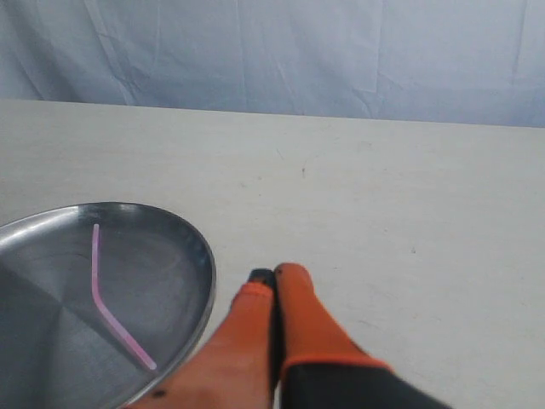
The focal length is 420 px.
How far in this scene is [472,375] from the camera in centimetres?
30.5

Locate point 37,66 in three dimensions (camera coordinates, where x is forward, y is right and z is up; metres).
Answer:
(0.842, -0.462, 0.237)

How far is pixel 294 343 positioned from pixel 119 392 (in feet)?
0.872

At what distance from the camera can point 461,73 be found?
739 millimetres

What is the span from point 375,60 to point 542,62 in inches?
10.84

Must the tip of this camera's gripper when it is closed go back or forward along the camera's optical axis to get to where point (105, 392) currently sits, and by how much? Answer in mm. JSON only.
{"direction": "forward", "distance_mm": 177}

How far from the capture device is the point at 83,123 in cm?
70.3

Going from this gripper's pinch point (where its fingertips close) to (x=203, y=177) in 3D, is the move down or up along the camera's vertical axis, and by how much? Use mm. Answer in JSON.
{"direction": "up", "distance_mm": 45}

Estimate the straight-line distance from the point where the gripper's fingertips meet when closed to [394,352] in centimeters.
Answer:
24.1

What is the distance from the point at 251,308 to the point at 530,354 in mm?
318

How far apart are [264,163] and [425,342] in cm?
32.0

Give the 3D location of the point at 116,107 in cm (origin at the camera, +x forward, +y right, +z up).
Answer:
(75.9, -27.8, 14.1)

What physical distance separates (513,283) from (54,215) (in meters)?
0.460

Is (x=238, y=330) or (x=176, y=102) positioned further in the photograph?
(x=176, y=102)

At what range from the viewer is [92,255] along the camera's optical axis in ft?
1.369

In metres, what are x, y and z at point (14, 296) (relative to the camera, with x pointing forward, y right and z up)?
(0.374, -0.226, -0.097)

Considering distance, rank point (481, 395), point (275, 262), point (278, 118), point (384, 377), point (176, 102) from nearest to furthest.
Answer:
point (384, 377) → point (481, 395) → point (275, 262) → point (278, 118) → point (176, 102)

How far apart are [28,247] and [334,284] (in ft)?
1.000

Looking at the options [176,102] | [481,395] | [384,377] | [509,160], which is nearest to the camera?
[384,377]

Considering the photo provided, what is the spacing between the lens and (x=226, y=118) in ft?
2.340

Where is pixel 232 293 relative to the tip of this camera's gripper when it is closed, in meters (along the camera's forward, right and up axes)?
(0.254, -0.036, -0.062)

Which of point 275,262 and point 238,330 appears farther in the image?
point 275,262

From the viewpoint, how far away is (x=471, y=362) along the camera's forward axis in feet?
1.029

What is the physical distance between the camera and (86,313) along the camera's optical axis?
0.356 m

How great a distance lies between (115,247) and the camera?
1.397 feet

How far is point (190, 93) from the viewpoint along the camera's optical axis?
2.746 ft

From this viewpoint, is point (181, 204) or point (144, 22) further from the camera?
point (144, 22)
